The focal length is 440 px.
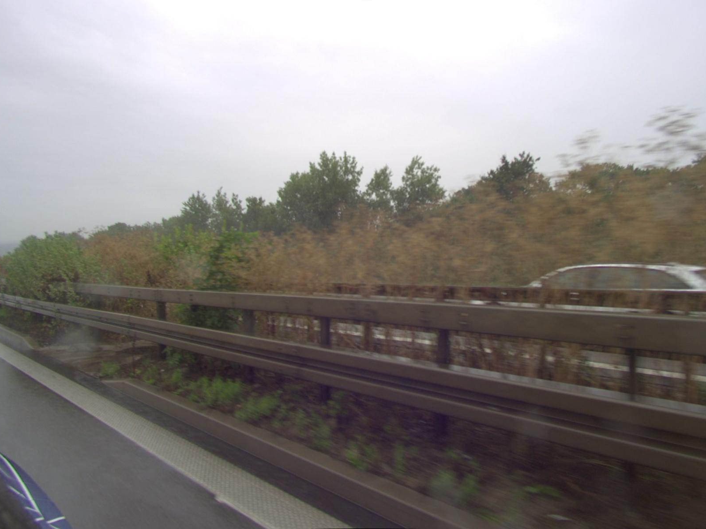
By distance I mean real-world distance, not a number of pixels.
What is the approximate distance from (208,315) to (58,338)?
3697 millimetres

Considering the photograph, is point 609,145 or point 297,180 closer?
point 609,145

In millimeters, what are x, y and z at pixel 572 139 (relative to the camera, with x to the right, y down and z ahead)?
(1631, -897, 3201)

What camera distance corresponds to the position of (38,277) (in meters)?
9.92

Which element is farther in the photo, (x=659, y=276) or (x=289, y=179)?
(x=289, y=179)

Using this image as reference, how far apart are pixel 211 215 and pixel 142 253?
5201 cm

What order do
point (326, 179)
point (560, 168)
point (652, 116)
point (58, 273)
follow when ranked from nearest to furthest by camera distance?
1. point (652, 116)
2. point (560, 168)
3. point (58, 273)
4. point (326, 179)

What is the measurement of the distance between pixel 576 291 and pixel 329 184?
128 feet

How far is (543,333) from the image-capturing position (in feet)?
8.76

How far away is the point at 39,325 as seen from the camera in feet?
36.0

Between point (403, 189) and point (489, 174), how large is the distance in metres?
8.77

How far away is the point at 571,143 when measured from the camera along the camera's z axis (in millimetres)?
3268

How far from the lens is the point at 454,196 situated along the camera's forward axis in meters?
33.2

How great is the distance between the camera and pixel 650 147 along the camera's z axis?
3.05 m

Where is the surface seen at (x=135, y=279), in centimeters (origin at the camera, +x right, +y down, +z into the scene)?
(-465, 31, 958)

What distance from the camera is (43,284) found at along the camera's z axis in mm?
9855

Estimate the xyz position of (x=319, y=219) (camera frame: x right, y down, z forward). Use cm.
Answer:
(-332, -433, 4350)

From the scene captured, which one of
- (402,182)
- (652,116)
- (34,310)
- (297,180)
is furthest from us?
(297,180)

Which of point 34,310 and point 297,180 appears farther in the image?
point 297,180

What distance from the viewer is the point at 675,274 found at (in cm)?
273

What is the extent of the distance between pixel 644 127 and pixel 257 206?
53.3 m

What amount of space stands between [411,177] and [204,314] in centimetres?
3043

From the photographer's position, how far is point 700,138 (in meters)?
2.74
